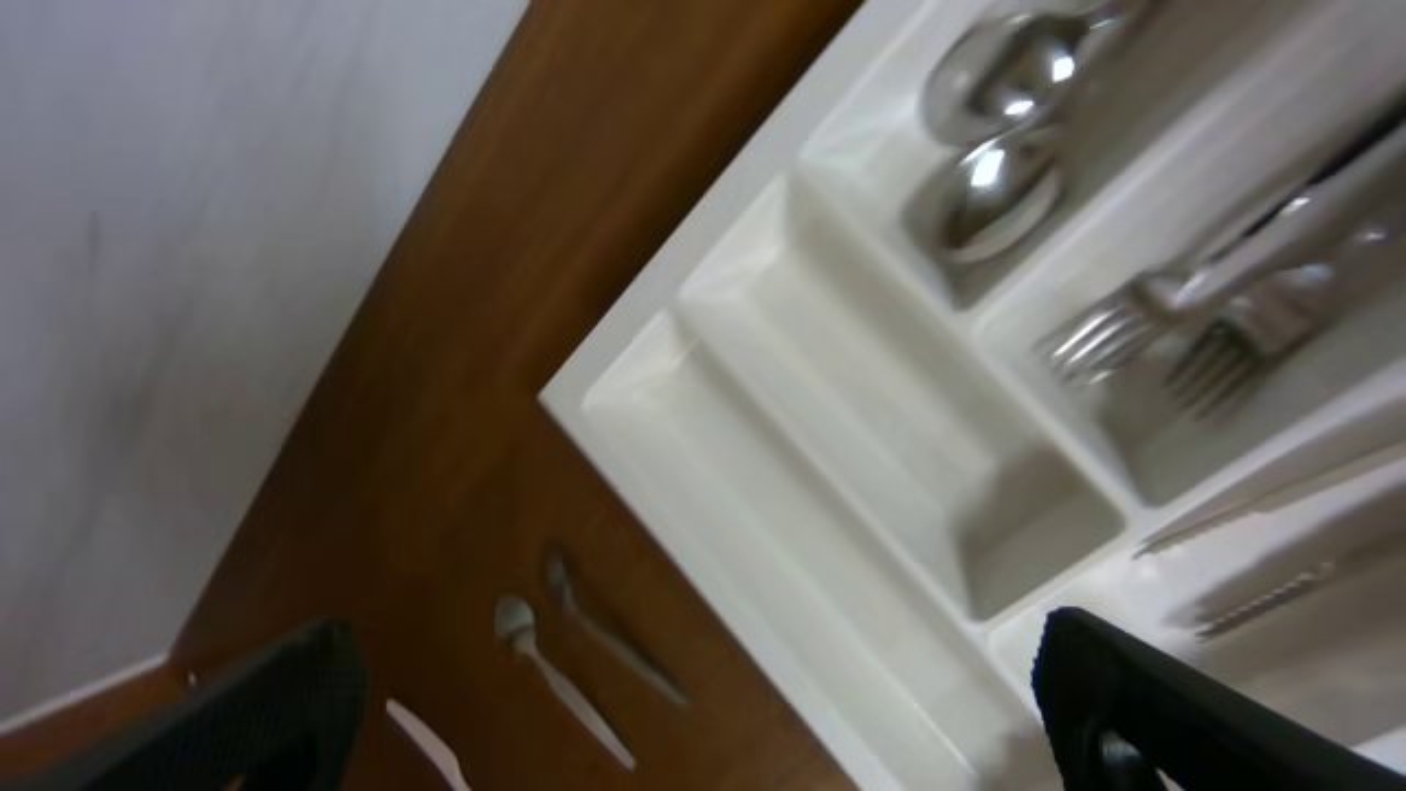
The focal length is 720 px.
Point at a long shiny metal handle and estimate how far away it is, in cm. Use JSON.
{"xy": [559, 682], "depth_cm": 47.4}
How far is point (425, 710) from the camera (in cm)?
54.0
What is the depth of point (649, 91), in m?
0.378
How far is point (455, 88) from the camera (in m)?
0.415
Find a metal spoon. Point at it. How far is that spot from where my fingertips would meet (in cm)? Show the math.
Where the fingertips would meet: pixel (698, 650), depth ~ 9.5 cm
Metal spoon: pixel (1002, 185), depth ~ 29.9 cm
Ahead = object depth - fingertip depth = 29.9 - 9.5 = 20.4 cm
Right of the fingertips ~ 12.6 cm
Down from the fingertips ~ -12.3 cm
Total distance = sqrt(ahead**2 + right**2 + down**2) = sqrt(20.4**2 + 12.6**2 + (-12.3)**2) = 26.9 cm
